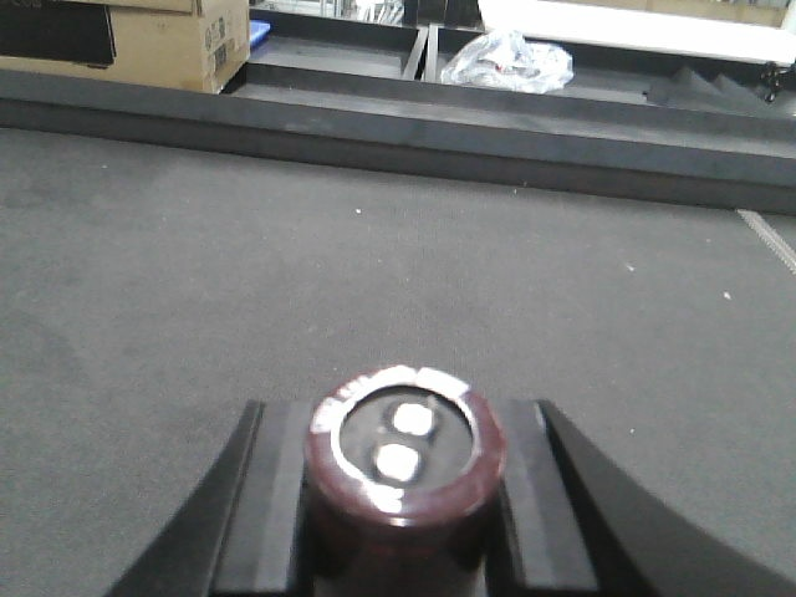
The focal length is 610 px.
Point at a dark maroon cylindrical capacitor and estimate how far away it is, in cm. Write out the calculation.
Pixel: (404, 447)
Edges: (309, 481), (499, 481)
Span in the image = 499 - 309 = 190 px
True span ≈ 2.7 cm
Depth = focal length × true span / span in the image = 610 × 2.7 / 190 = 8.7 cm
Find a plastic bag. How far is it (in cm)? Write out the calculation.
Pixel: (499, 59)
Edges: (457, 55), (571, 66)
Span in the image = √((571 - 457)² + (66 - 55)²) = 115 px
True span ≈ 26.5 cm
Depth = focal length × true span / span in the image = 610 × 26.5 / 115 = 140.6 cm
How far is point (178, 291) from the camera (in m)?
0.553
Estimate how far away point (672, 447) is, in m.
0.455
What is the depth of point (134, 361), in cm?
47.7
